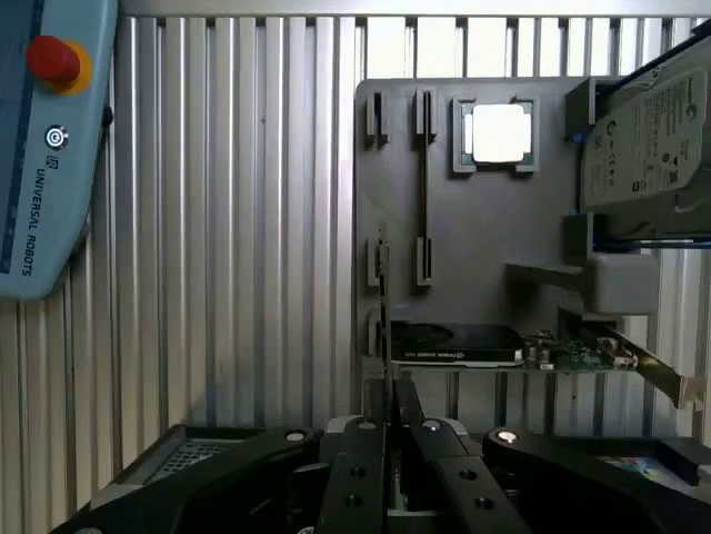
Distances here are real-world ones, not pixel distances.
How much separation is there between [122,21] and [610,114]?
37.6 cm

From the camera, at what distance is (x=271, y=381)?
1.180ft

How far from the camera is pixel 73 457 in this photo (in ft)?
1.20

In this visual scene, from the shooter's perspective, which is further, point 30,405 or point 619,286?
point 30,405

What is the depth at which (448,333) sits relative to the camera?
302mm

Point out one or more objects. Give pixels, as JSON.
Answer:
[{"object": "ram", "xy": [386, 302]}]

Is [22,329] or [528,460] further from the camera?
[22,329]

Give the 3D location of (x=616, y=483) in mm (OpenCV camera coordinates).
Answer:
(50, 40, 82)

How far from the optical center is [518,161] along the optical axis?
0.33m

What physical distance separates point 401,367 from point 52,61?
309mm

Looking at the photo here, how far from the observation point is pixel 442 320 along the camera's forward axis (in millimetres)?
347

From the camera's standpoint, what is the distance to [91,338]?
0.36 m

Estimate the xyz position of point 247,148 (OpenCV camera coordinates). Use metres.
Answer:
(-0.086, -0.099, 0.351)

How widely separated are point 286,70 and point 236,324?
8.22 inches

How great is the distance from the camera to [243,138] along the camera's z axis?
1.150 feet

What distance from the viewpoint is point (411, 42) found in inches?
13.75

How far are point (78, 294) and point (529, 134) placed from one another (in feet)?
1.25

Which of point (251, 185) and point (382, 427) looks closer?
point (382, 427)
